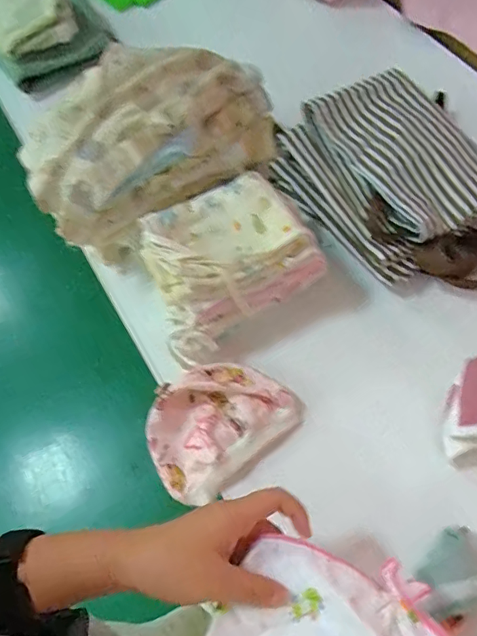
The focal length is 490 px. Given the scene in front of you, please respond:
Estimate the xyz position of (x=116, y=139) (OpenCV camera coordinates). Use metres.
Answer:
(-0.123, -0.180, 0.492)

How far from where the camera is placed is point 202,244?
493 mm

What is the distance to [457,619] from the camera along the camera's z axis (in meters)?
0.384

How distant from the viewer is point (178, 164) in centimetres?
52.6

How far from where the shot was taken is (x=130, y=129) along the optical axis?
49.2cm

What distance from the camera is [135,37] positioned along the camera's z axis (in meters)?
0.797

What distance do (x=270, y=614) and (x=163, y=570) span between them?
79 millimetres

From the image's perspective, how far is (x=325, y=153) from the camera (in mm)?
558

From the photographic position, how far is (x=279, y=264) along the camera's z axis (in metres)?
0.472

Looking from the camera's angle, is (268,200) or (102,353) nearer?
(268,200)

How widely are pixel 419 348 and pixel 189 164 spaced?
12.57 inches

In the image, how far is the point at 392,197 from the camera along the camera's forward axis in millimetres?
521

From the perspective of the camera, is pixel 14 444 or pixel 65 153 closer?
pixel 65 153

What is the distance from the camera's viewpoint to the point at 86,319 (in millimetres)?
665

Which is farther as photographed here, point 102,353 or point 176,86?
point 102,353

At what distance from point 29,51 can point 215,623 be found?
73.2 cm

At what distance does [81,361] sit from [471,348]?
508 millimetres

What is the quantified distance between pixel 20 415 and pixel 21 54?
511 mm

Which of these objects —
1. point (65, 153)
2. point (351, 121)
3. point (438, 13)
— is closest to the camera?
point (65, 153)

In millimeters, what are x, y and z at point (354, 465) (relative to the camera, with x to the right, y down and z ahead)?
(120, 152, 503)

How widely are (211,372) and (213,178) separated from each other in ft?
0.771

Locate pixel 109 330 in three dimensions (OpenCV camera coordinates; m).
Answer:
(-0.180, 0.018, 0.681)

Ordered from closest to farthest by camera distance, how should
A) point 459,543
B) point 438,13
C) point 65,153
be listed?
point 459,543
point 65,153
point 438,13
